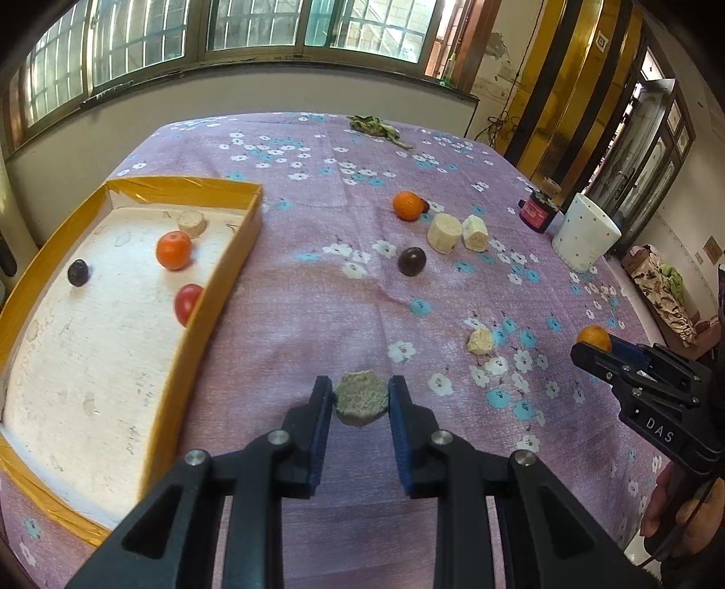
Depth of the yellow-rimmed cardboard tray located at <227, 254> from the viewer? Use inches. Depth: 7.3 inches.
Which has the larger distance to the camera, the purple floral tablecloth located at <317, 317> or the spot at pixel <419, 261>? My answer is the spot at pixel <419, 261>.
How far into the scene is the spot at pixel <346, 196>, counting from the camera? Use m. The spot at pixel <346, 196> sits about 0.319 meters away.
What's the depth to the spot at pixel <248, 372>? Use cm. Maybe 17.5 centimeters.
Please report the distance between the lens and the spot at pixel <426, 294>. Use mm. Depth: 247 millimeters.
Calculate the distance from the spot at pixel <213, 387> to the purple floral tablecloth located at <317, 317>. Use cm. Best guess: 9.4 centimeters.
